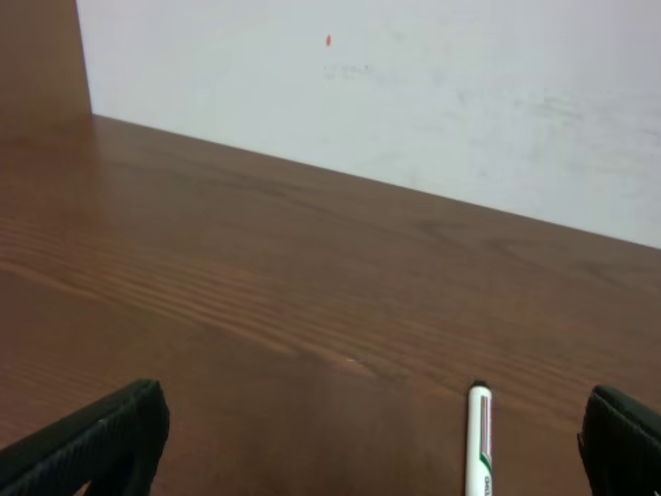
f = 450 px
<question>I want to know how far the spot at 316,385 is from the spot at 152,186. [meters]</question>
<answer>0.336 m</answer>
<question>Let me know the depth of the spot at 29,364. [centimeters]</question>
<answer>30.1 cm</answer>
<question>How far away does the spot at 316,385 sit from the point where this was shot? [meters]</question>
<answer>0.310 m</answer>
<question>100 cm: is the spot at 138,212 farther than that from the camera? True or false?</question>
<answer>False</answer>
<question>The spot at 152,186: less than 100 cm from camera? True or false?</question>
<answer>True</answer>
